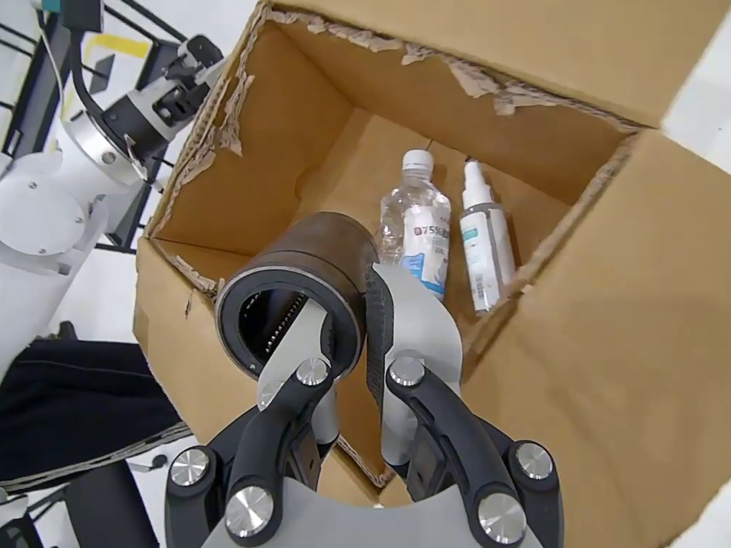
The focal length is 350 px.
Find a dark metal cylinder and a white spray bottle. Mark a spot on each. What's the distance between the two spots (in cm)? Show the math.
Dark metal cylinder: pixel (306, 267), depth ≈ 11.5 cm
White spray bottle: pixel (481, 249), depth ≈ 29.2 cm
Gap in the image plane ≈ 10.8 cm
Depth gap = 29.2 − 11.5 = 17.7 cm
Straight-line distance = √(gap in the image plane² + depth gap²) = √(10.8² + 17.7²) = 20.7 cm
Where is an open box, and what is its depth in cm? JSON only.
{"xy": [668, 314], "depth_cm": 14.4}
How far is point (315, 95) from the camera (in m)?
0.352
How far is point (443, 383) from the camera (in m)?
0.086
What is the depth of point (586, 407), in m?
0.160
